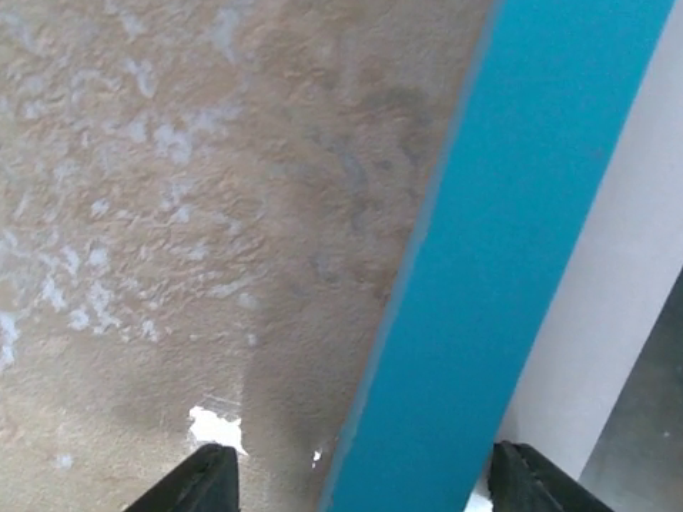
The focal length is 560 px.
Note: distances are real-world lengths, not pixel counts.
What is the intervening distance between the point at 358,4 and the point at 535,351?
0.212 feet

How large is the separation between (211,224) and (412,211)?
0.035 meters

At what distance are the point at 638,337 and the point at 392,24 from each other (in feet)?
0.219

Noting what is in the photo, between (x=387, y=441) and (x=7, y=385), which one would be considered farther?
(x=7, y=385)

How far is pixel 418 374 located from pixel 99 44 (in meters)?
0.074

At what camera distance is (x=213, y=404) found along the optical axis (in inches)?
4.09

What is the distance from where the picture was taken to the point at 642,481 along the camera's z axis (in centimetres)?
9.7

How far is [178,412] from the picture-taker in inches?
4.12

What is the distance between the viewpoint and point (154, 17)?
0.305ft

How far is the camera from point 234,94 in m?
0.094

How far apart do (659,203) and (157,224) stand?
85mm

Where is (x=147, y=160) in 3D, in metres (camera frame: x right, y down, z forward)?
(-0.033, -0.016, 0.097)

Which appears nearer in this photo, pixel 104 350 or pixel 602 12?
pixel 602 12

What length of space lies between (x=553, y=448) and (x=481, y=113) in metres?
0.062

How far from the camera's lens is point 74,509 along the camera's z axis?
11.1 centimetres

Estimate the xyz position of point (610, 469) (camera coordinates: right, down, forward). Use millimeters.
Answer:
(49, 39, 97)

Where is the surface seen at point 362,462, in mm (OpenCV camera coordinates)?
(3, 31, 81)

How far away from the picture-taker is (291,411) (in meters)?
0.103

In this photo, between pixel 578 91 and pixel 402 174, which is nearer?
pixel 578 91

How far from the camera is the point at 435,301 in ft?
0.251

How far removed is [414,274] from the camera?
0.250ft
